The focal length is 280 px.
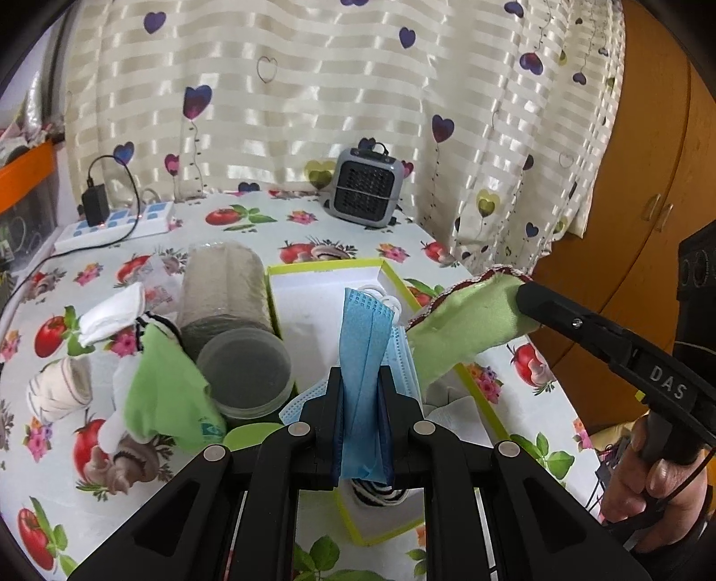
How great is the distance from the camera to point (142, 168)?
36.9 centimetres

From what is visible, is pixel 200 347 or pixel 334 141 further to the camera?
pixel 334 141

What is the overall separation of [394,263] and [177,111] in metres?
0.48

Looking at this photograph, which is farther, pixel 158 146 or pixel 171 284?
pixel 158 146

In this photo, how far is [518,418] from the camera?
0.25 metres

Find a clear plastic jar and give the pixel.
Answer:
[224,313]

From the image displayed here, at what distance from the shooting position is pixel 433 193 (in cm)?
60.6

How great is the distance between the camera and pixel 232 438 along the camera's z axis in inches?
5.29

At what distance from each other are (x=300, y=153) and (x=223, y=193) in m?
0.18

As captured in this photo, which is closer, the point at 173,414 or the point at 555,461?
the point at 173,414

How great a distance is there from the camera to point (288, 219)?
18.29 inches

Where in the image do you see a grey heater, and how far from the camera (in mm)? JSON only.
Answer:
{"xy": [365, 188], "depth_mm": 444}

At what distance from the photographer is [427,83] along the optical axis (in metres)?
0.45

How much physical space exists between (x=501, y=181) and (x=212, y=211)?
0.69 meters

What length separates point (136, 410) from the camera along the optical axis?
5.65 inches

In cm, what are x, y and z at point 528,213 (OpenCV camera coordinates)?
(56.0, -29.4, 74.0)

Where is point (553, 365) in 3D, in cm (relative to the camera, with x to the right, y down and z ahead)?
(75.3, 23.7, 84.4)

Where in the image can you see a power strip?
(117, 224)

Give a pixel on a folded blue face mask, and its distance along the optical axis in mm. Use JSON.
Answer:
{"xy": [363, 340], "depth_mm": 112}

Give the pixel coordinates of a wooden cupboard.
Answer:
(649, 179)

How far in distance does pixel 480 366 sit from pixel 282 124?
1.713ft

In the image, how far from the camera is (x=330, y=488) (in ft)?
0.22
